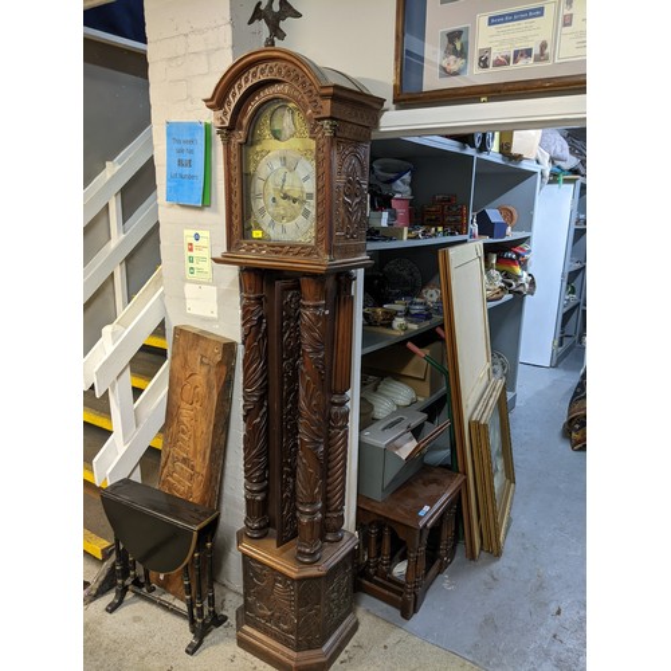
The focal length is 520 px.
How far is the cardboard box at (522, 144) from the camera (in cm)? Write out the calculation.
Edge pixels: (499, 144), (540, 143)
Real size ≈ 28.1 cm
Apparent size = √((540 - 499)² + (144 - 143)²) = 41 px
Depth = focal length × real size / apparent size = 520 × 28.1 / 41 = 356.4 cm
